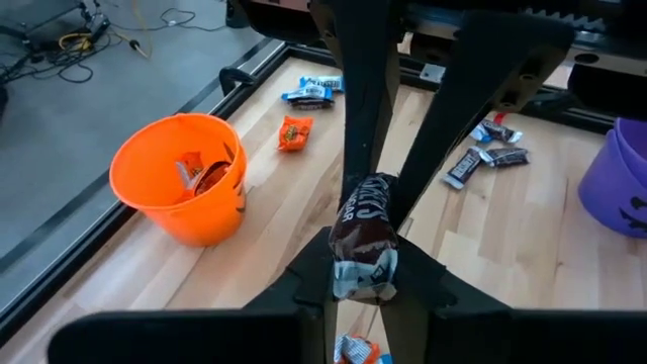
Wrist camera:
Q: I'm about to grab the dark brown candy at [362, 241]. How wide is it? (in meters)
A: ~0.02 m
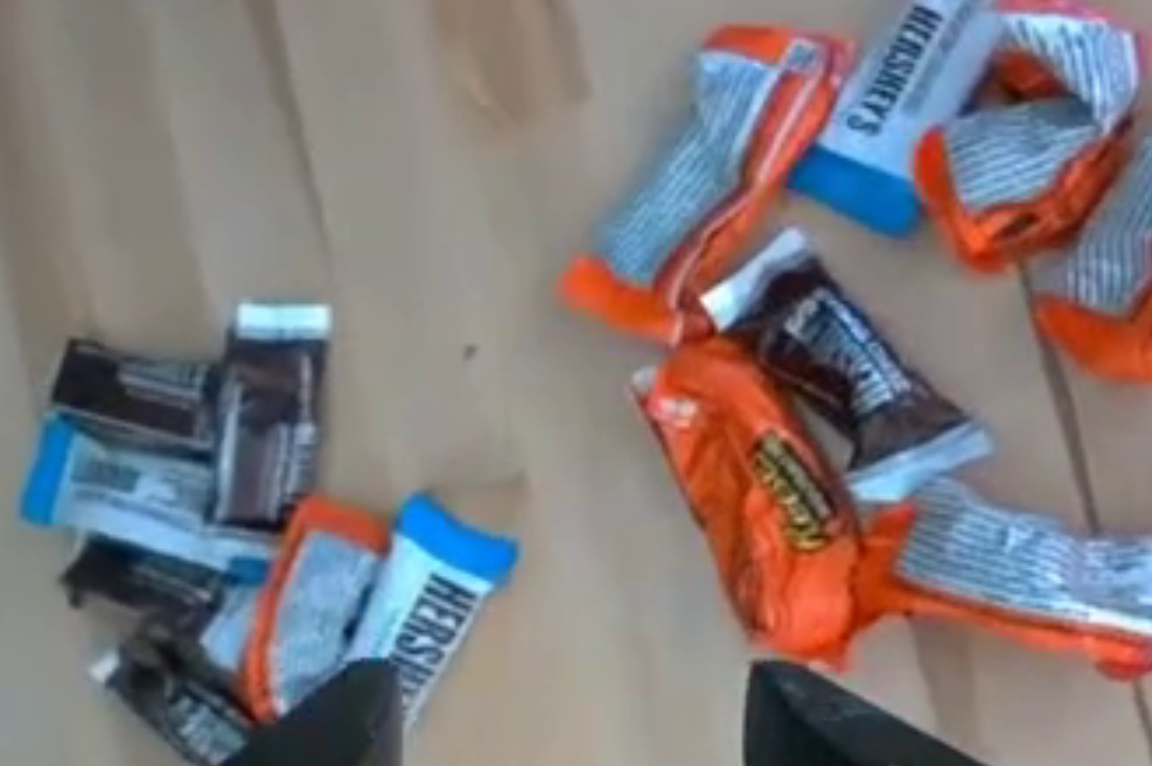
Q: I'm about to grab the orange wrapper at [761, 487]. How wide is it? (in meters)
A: ~0.03 m
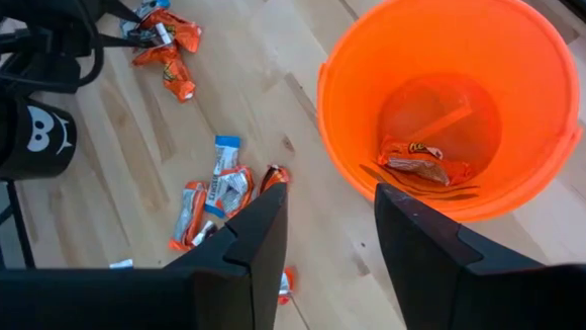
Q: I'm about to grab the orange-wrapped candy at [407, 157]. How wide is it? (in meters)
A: ~0.03 m
